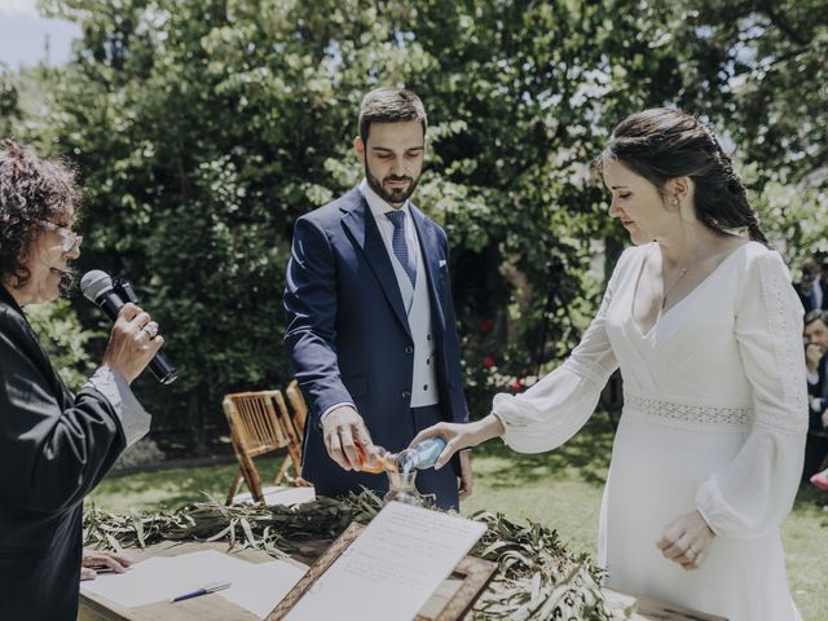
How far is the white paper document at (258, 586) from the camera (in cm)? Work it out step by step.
Edge pixels: (220, 593), (306, 568)
True span across the view ≈ 21.3 cm
Span in the image = √((306 − 220)² + (593 − 568)²) = 90 px
Focal length ≈ 780 px
Depth = focal length × true span ÷ span in the image = 780 × 21.3 ÷ 90 = 184.6 cm
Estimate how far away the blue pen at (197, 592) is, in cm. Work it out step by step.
Edge pixels: (171, 599), (230, 584)
True span across the view ≈ 14.4 cm
Span in the image = √((230 − 171)² + (599 − 584)²) = 61 px
Depth = focal length × true span ÷ span in the image = 780 × 14.4 ÷ 61 = 184.1 cm
